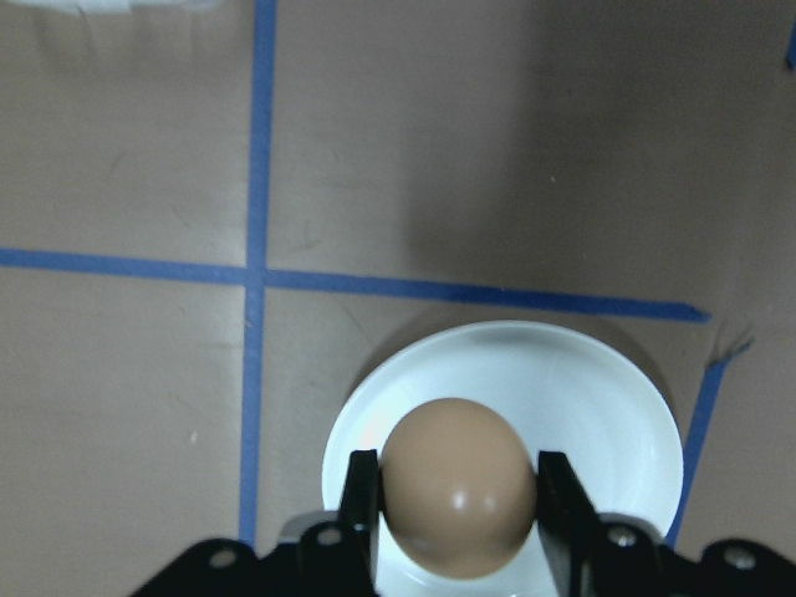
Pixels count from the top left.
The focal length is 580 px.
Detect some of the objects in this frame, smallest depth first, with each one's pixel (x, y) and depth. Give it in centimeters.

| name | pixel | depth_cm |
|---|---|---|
| blue tape | [253, 210] | 27.7 |
| blue tape | [292, 280] | 28.6 |
| blue tape | [10, 258] | 28.6 |
| white plate | [561, 389] | 29.0 |
| blue tape | [695, 440] | 30.3 |

